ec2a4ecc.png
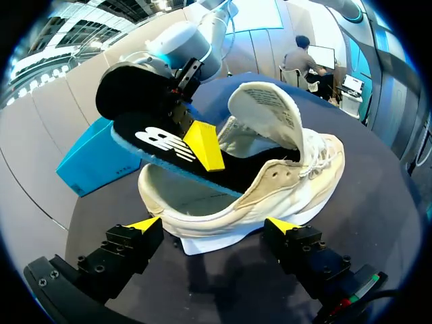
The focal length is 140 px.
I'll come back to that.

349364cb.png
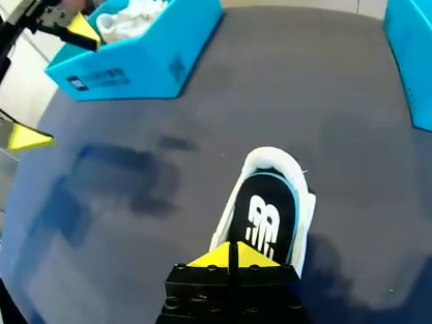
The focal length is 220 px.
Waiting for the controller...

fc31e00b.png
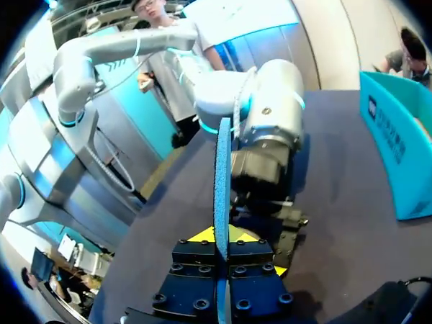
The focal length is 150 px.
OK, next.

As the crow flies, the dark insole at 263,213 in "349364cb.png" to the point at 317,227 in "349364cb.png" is 10.5 centimetres.
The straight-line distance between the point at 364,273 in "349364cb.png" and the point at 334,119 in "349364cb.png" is 21.7 centimetres.
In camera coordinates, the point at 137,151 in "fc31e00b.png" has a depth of 217.1 centimetres.
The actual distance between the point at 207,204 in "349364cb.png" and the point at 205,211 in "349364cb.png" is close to 1.0 centimetres.
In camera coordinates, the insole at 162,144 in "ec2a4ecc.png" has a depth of 9.7 centimetres.
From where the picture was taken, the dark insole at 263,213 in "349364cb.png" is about 17.7 centimetres away.
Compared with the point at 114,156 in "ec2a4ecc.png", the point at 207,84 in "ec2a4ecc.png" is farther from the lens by 47.4 centimetres.
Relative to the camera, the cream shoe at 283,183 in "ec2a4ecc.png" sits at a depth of 10.4 centimetres.
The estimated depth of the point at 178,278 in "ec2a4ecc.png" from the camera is 14.2 centimetres.
